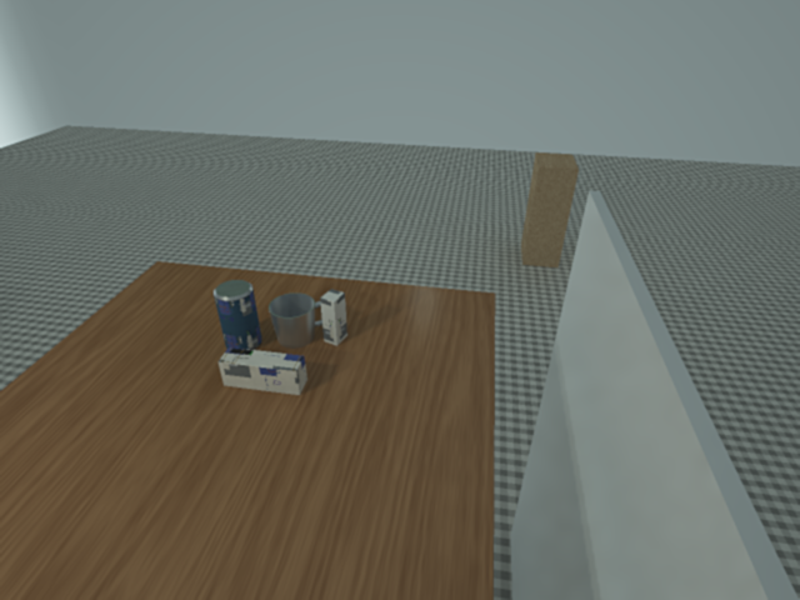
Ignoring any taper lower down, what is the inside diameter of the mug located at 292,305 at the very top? ~3 inches.
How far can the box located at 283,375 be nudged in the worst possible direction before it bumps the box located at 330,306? ~4 inches.
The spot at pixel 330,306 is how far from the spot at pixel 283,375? ~6 inches.
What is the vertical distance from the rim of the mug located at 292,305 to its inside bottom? ~3 inches.
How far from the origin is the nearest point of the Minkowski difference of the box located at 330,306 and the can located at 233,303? ~5 inches.
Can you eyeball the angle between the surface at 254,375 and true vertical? ~0°.
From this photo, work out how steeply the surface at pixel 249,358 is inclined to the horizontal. ~1°.
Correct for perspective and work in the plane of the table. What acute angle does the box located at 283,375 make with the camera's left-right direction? ~9°.
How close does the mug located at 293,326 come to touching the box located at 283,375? ~3 inches.
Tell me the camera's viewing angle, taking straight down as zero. ~57°.
